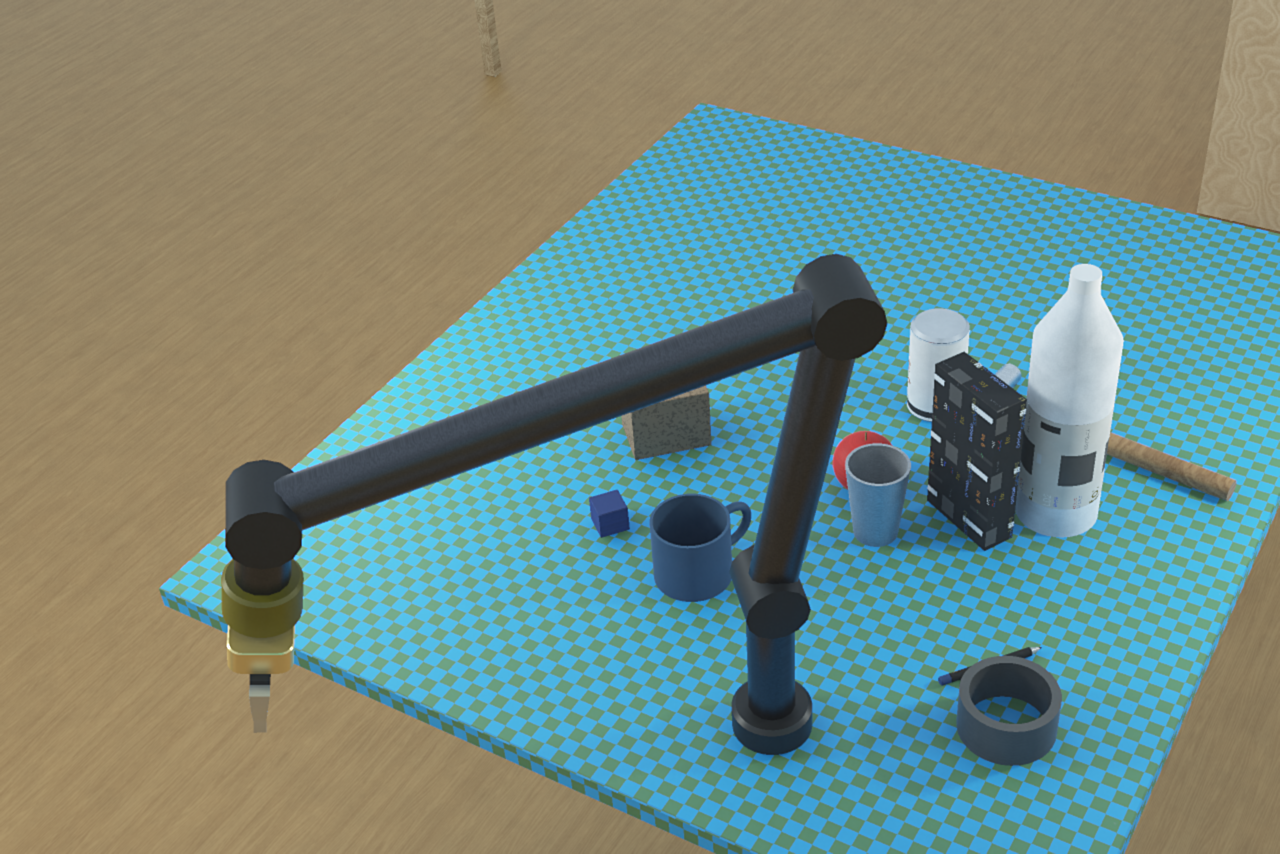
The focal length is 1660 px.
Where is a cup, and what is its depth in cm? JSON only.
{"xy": [877, 492], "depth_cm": 172.3}
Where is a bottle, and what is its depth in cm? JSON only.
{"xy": [1069, 410], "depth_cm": 167.0}
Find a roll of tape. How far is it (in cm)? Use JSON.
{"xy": [1001, 735], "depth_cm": 152.2}
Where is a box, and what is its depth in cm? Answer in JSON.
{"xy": [975, 449], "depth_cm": 170.9}
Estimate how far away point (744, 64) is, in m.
4.652
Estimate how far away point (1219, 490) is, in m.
1.794
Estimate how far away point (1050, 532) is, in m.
1.777
